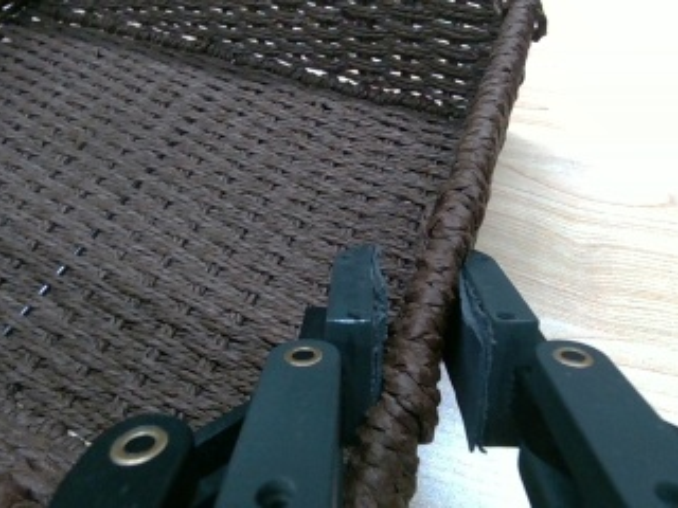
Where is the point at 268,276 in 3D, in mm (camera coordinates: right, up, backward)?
(-31, -10, -208)

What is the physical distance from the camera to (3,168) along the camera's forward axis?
26.1 centimetres

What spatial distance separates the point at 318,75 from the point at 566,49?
0.186 metres

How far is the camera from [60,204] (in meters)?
0.242

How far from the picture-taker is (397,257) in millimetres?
208

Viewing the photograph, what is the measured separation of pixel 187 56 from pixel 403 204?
18.7 cm

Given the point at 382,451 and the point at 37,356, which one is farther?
the point at 37,356

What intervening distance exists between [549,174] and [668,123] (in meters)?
0.093

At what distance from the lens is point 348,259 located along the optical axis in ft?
0.350

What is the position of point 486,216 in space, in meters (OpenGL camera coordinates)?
(0.079, 0.020, -0.242)

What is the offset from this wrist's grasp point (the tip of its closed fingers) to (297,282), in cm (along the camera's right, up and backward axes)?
(-3.4, -0.6, -9.3)

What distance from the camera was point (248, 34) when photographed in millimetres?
288

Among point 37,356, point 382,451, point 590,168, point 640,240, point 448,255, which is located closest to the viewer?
point 382,451

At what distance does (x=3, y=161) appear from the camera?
264mm

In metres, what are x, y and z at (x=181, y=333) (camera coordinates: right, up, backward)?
(-0.064, -0.033, -0.193)

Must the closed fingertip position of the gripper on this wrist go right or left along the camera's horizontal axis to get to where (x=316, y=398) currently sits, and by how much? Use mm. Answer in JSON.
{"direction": "left", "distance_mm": 19}

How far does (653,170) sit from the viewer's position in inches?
9.85

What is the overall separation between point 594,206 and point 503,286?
190 millimetres

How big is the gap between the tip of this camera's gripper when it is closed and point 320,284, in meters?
0.095

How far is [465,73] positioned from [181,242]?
0.168 metres

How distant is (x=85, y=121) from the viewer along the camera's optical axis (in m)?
0.280

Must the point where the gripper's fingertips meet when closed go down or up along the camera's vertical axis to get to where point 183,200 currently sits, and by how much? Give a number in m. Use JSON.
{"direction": "up", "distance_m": 0.034}

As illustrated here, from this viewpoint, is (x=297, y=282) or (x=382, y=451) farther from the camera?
(x=297, y=282)

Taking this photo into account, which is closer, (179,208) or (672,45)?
(179,208)

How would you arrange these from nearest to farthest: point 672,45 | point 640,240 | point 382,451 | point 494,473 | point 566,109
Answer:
point 382,451
point 494,473
point 640,240
point 566,109
point 672,45

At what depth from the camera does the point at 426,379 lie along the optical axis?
8.2 centimetres

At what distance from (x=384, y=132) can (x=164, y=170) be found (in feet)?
0.394
